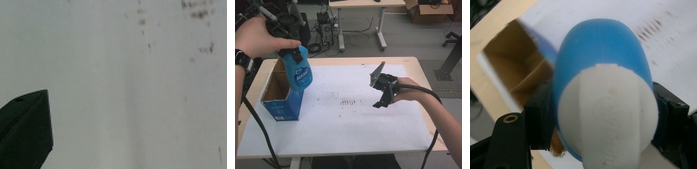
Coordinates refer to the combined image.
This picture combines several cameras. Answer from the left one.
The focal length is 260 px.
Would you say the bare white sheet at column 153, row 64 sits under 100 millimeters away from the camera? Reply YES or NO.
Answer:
NO.
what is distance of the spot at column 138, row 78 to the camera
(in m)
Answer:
0.232 meters.
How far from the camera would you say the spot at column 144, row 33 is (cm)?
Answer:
23.5 centimeters.
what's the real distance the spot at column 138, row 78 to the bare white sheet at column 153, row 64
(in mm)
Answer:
19 millimeters.
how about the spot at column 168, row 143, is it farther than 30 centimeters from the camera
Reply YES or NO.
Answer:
NO.
